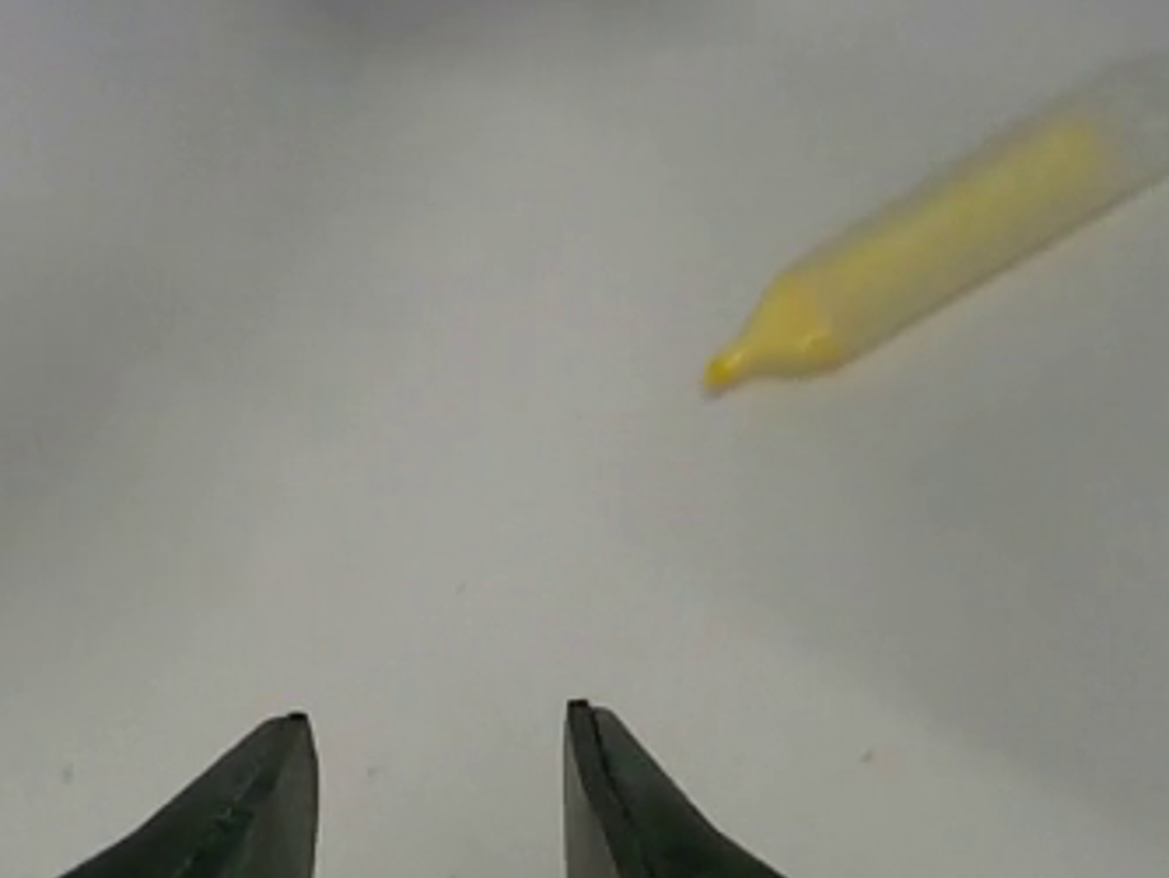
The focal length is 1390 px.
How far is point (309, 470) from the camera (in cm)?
36.0
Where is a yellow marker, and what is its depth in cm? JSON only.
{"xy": [1114, 134], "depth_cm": 25.5}
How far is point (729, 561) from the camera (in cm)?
29.1
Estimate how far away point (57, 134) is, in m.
0.45
